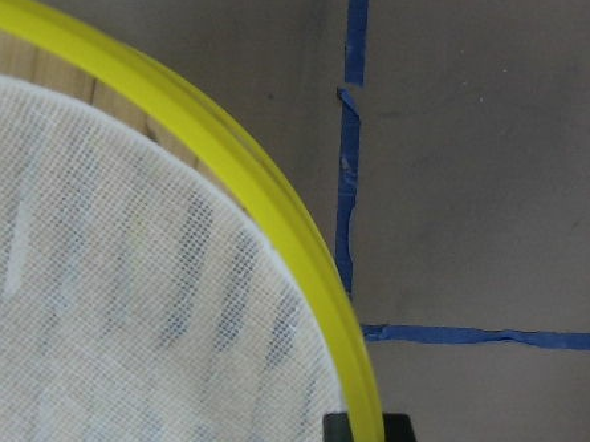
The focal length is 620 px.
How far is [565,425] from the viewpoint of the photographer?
1.124 ft

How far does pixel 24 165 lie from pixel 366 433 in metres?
0.102

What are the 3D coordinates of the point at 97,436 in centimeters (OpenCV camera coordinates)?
(-5.2, 5.7, 16.4)

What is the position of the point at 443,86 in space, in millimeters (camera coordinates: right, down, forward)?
(77, -69, 317)

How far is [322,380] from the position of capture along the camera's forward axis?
0.508 ft

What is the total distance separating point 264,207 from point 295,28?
8.35 inches

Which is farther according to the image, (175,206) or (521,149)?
(521,149)

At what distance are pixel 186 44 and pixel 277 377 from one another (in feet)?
0.698

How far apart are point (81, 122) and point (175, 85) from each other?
34 mm

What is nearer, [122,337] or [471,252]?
[122,337]

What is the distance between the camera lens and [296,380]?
158mm

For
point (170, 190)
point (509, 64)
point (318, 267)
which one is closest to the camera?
point (318, 267)

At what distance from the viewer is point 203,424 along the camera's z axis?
164 mm

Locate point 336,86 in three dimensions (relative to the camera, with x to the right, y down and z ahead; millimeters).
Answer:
(21, -69, 319)

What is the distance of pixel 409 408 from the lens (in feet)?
1.132

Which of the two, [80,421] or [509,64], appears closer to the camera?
[80,421]

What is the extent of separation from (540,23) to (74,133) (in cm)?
25.2

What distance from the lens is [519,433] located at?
344mm

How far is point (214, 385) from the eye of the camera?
0.533 feet

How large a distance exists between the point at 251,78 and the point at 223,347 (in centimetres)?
19.2

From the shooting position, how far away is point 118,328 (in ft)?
0.528

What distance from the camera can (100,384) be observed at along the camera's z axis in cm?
16.2

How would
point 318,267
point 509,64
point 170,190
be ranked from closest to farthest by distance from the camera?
point 318,267, point 170,190, point 509,64
